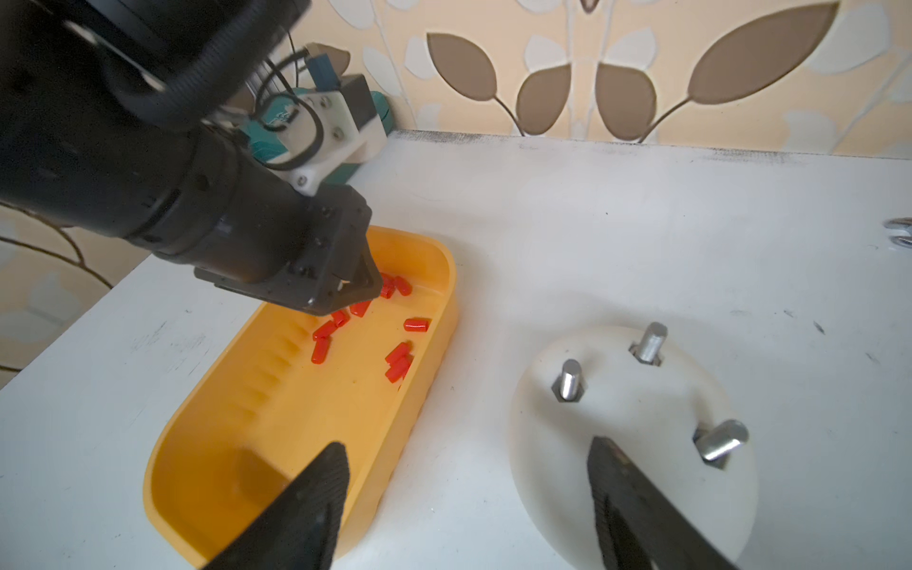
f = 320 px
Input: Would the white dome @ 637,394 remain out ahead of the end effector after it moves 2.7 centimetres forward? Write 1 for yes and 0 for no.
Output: 1
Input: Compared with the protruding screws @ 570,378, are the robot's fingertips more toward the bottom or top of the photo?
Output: bottom
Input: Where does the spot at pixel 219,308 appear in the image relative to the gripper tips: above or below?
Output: above
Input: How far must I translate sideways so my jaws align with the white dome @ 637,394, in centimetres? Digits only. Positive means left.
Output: -7.3
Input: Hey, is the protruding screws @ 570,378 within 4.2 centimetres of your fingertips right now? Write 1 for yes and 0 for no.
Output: 0
